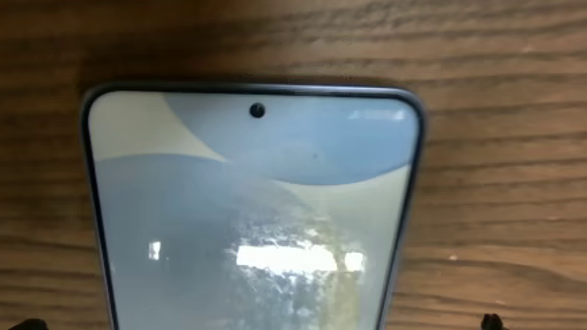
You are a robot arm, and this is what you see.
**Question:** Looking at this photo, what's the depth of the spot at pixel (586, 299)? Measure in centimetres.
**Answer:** Close to 14.2 centimetres.

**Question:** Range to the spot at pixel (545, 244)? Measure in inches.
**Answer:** It's roughly 5.1 inches from the lens.

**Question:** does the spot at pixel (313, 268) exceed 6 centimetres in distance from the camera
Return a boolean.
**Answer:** True

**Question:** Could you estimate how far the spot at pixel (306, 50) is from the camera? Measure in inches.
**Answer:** That's 3.9 inches.

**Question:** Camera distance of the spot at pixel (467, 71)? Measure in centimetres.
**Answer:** I'd estimate 10.6 centimetres.

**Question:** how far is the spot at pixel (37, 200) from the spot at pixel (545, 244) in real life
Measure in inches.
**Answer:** Estimated: 5.5 inches.

